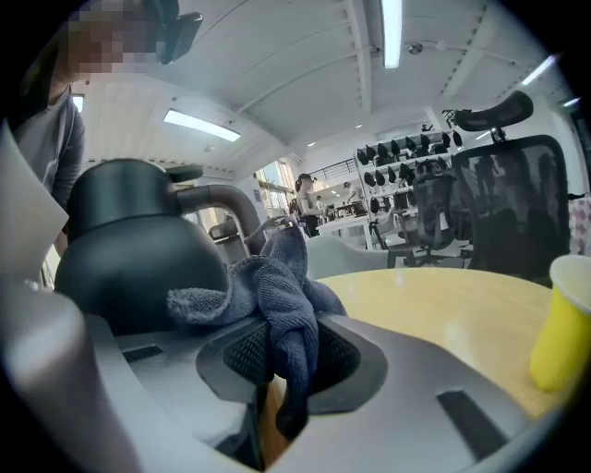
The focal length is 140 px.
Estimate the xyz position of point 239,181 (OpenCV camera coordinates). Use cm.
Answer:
(-169.4, -192.0, 400.6)

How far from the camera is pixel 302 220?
1940mm

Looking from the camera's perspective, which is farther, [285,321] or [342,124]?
[342,124]

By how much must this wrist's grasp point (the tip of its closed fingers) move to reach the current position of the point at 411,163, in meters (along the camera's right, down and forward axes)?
(1.906, -1.331, 1.583)

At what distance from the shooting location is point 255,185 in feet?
15.886

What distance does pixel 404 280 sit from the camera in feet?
0.703

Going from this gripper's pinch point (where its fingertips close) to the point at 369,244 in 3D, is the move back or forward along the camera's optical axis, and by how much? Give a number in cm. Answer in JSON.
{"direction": "forward", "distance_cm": 131.7}

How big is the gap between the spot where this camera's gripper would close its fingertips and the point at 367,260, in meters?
0.681

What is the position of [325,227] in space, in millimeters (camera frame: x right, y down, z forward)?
(361, -173, 1569)

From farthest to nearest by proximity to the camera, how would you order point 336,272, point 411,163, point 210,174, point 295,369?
1. point 210,174
2. point 411,163
3. point 336,272
4. point 295,369

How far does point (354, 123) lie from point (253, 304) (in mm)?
3735

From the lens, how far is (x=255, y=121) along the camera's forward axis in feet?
6.273

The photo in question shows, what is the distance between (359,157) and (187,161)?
138.34 inches

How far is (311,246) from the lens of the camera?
660mm

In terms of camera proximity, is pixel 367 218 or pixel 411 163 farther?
pixel 411 163

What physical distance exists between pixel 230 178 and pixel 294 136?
2198 millimetres

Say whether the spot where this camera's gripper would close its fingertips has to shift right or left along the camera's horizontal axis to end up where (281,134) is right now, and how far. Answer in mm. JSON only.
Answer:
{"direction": "left", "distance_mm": 272}

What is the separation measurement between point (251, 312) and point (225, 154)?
380.6cm

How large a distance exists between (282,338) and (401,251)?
2.379 feet

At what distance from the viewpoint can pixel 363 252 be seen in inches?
26.55

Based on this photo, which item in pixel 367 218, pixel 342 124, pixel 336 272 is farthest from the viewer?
pixel 342 124

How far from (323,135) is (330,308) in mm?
3610

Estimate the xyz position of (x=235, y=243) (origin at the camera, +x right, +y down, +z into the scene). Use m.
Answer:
(-0.597, 0.005, 1.359)

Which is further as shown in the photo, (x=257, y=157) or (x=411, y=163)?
(x=257, y=157)

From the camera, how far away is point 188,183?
284.0 centimetres

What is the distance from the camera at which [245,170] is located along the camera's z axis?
3.647m

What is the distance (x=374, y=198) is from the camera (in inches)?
80.85
